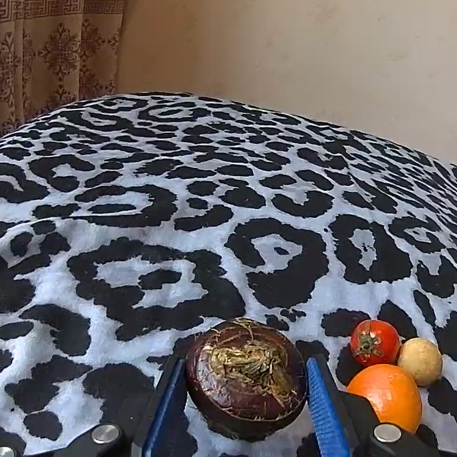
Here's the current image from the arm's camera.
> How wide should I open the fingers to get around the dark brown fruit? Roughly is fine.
4 cm
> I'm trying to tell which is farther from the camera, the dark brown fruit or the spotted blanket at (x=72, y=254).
the spotted blanket
